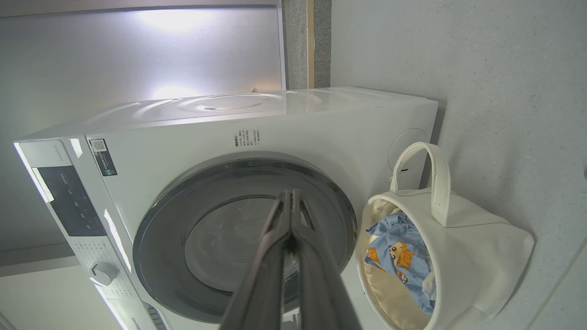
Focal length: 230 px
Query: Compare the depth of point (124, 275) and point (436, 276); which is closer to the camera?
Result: point (436, 276)
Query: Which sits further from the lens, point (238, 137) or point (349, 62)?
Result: point (349, 62)
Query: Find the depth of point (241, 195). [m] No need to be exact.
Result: approximately 0.45 m
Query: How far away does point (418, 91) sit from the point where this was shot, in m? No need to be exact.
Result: approximately 0.59 m
